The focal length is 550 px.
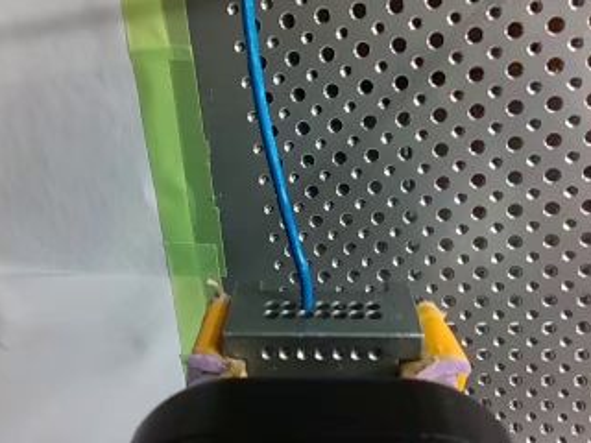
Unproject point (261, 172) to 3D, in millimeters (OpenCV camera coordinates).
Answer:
(-22, -31, 353)

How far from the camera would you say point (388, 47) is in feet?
1.011

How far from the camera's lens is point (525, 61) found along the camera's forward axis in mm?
294

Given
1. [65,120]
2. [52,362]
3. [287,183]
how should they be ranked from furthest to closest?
[52,362] > [65,120] > [287,183]

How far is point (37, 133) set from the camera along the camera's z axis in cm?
39.3

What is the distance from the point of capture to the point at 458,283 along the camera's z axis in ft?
1.143

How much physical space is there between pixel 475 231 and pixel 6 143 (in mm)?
328

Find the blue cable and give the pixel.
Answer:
(279, 167)

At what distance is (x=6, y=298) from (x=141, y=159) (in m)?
0.197

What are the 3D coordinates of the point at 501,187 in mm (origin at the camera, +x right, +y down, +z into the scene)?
(120, -20, 321)

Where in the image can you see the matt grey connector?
(320,312)

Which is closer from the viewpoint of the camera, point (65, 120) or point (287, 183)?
point (287, 183)

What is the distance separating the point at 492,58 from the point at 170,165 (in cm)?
20.5

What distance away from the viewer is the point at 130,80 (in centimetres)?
35.4

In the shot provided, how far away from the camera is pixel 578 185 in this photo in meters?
0.310

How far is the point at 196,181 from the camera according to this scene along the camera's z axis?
36.6 cm

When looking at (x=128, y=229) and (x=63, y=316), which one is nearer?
(x=128, y=229)

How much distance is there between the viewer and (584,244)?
322 millimetres

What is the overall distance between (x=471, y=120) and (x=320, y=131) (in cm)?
8.7
